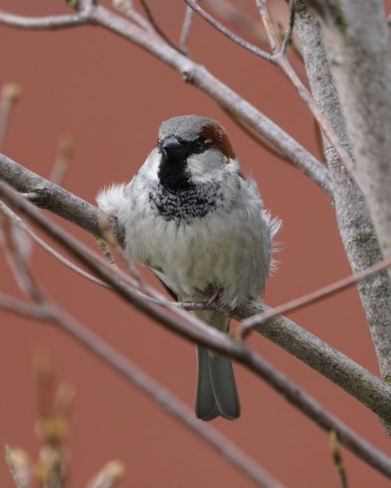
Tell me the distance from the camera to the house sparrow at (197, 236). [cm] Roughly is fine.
50
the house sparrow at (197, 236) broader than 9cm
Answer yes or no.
no
